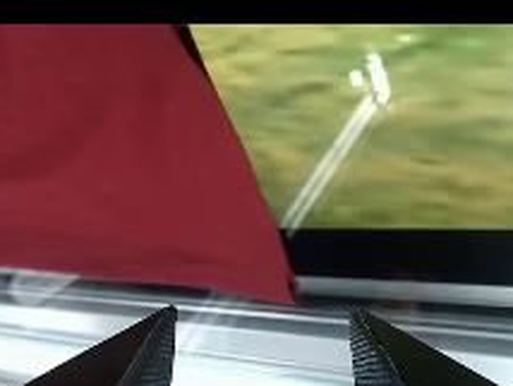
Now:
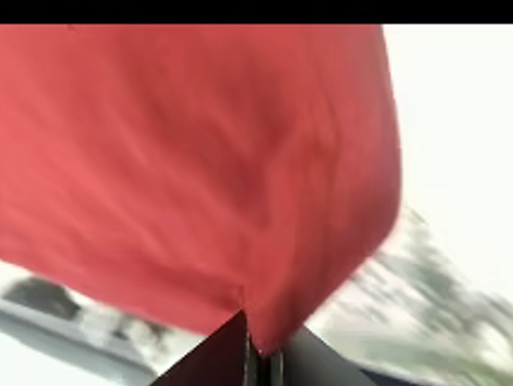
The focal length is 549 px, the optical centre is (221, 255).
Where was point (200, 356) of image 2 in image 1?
on the gripper
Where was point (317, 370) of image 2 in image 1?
on the gripper
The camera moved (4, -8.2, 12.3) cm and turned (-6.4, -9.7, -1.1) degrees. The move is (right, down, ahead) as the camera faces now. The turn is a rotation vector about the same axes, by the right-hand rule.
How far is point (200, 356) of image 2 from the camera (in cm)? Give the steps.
Match in image 1: it moves with the camera, so can't triangulate
Depth by eye ≈ 13.7 cm
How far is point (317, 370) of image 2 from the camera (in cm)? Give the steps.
Match in image 1: it moves with the camera, so can't triangulate
Depth by eye ≈ 12.8 cm
